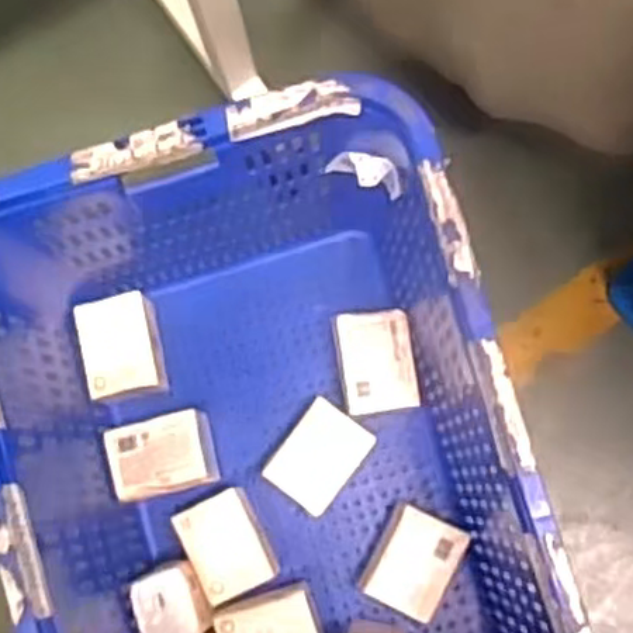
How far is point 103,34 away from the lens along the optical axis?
130.2 centimetres

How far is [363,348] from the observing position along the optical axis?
1.15 meters

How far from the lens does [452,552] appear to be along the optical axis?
1.11m

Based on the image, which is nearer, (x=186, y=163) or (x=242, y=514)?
(x=186, y=163)

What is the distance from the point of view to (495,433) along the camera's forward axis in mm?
861

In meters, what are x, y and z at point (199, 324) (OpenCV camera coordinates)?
(-0.151, 0.011, 1.223)

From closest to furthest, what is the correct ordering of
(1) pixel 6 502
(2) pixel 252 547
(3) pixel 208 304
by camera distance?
1. (1) pixel 6 502
2. (2) pixel 252 547
3. (3) pixel 208 304

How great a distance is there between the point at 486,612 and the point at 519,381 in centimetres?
29.0

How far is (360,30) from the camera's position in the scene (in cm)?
125.7

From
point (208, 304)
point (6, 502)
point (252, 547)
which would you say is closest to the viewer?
point (6, 502)

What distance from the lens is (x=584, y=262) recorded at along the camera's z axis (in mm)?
1265

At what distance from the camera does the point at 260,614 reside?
3.624 feet

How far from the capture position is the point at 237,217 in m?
1.11

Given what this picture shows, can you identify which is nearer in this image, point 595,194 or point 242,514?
point 242,514

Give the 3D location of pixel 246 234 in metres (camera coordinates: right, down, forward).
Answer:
(-0.084, -0.098, 1.157)

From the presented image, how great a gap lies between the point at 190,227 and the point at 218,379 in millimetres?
220

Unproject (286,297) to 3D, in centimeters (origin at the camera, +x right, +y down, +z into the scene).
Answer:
(-3.9, -2.3, 121.9)

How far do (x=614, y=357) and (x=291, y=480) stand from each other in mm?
438

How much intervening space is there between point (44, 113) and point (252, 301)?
40.1 centimetres

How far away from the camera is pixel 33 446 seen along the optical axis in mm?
968

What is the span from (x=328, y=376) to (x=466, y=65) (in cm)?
40.3

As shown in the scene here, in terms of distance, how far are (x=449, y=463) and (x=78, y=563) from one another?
458 mm

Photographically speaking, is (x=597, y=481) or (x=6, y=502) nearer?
(x=6, y=502)
